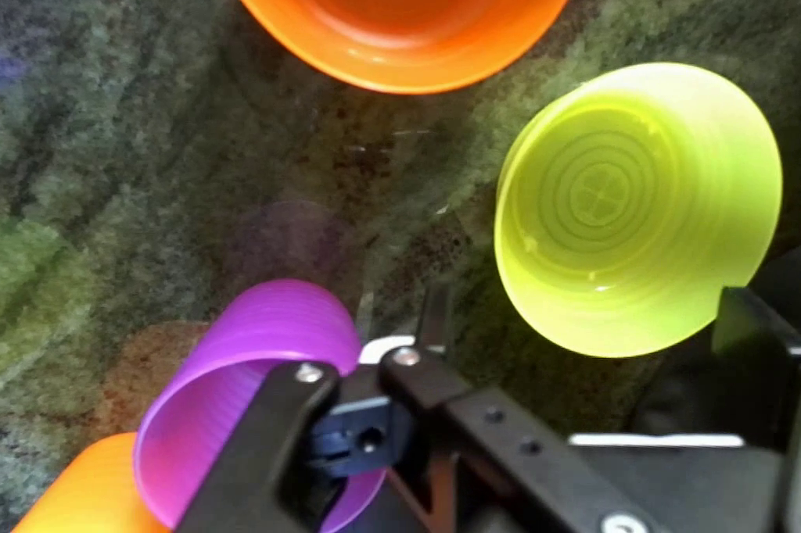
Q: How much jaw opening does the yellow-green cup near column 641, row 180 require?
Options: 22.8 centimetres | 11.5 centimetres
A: 11.5 centimetres
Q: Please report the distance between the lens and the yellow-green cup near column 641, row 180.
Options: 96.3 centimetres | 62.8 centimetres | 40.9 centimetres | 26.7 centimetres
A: 26.7 centimetres
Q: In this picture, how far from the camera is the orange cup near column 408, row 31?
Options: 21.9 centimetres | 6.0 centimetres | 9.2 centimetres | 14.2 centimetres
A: 21.9 centimetres
